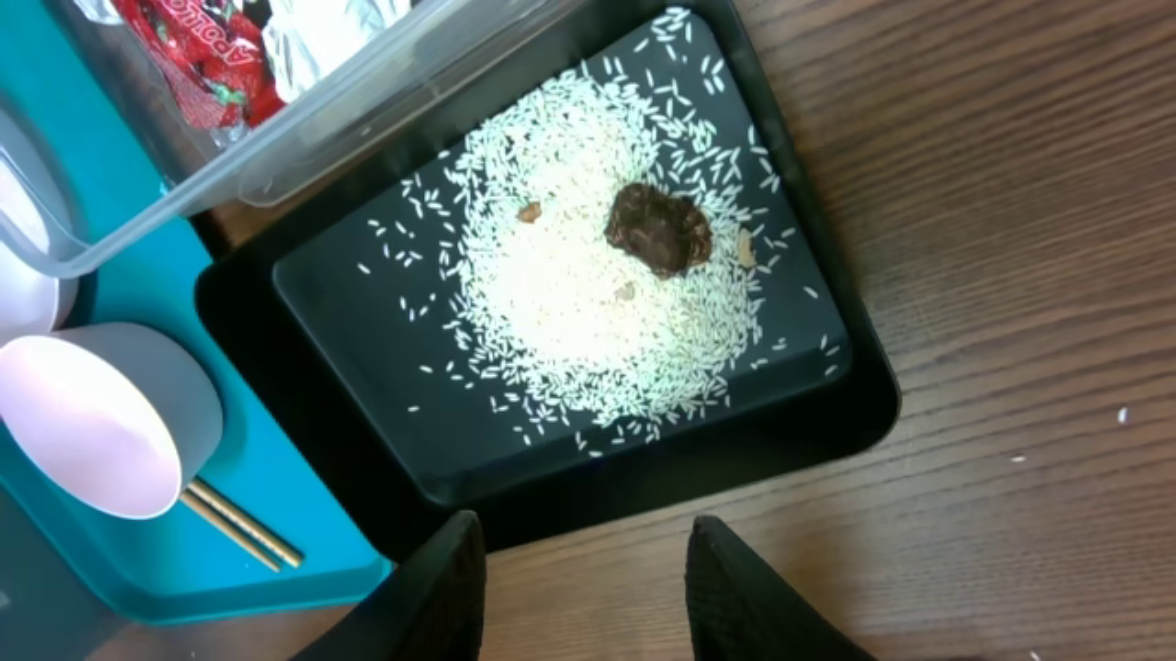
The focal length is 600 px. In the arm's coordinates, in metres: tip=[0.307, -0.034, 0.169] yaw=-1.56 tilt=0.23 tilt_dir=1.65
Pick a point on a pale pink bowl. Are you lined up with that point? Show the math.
Pale pink bowl: at (113, 415)
Going straight down, the gripper lands at: (677, 251)
Gap right in the image ≈ -0.316 m
Gap up in the image ≈ -0.124 m
Image right, in the arm's axes = (cos(yaw), sin(yaw)) = (cos(-1.56), sin(-1.56)) = (0.011, -1.000)
Image up, in the arm's axes = (-sin(yaw), cos(yaw)) = (1.000, 0.011)
Move = gap right · image right + gap up · image up = -0.316 · (0.011, -1.000) + (-0.124) · (1.000, 0.011) = (-0.127, 0.315) m
Goal = tip + move = (0.307, -0.034) + (-0.127, 0.315) = (0.180, 0.281) m
Length of the move = √((-0.127)² + 0.315²) = 0.340 m
Lined up (within 0.02 m)? 0.340 ≥ 0.02, so no
